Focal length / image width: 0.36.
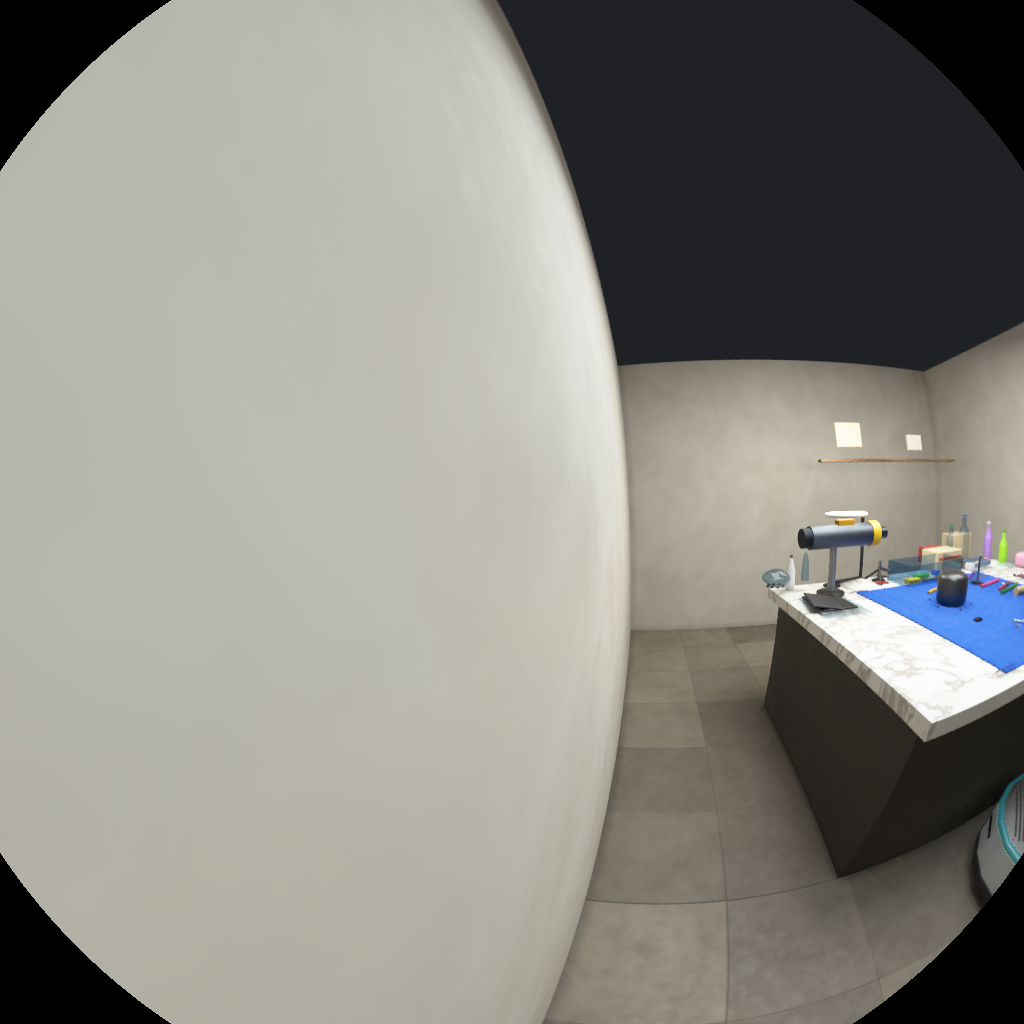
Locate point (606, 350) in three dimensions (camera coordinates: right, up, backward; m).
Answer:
(0.404, 0.690, -1.449)

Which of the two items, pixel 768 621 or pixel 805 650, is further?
pixel 768 621

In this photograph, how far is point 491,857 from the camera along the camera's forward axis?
14.5 centimetres

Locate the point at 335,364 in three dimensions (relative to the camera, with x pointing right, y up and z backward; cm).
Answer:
(-4.4, 3.7, -8.1)

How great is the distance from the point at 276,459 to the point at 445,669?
9.5cm

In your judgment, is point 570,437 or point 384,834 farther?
point 570,437

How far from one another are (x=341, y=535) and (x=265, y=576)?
0.02 m

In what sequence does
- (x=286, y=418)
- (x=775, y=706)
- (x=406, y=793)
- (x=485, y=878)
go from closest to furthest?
(x=286, y=418)
(x=406, y=793)
(x=485, y=878)
(x=775, y=706)

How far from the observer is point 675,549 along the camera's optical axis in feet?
11.05

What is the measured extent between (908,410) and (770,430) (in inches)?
80.12

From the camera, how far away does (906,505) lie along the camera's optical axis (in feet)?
7.88

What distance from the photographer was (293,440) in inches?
2.75

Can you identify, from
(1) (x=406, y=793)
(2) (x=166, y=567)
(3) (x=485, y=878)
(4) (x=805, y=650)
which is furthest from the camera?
(4) (x=805, y=650)

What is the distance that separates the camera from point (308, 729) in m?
0.07

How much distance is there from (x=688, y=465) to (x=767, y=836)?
311.3 centimetres

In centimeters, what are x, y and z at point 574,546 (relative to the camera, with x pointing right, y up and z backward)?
(6.6, -3.7, -38.9)

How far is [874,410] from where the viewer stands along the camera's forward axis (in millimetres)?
2509

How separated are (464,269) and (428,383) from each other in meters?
0.08

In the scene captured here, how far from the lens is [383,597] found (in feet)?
0.32

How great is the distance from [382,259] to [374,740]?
0.14m

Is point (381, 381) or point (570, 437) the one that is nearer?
point (381, 381)

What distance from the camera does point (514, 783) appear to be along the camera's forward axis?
0.613 ft

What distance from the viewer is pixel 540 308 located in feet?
0.99
